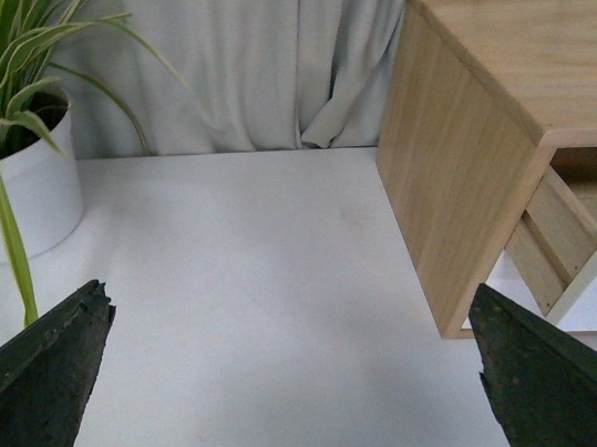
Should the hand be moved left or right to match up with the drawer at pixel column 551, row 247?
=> right
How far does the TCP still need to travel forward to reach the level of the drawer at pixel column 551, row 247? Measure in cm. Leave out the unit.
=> 13.2
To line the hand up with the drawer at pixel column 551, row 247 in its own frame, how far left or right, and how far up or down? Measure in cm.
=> 16.9 right, 7.6 down
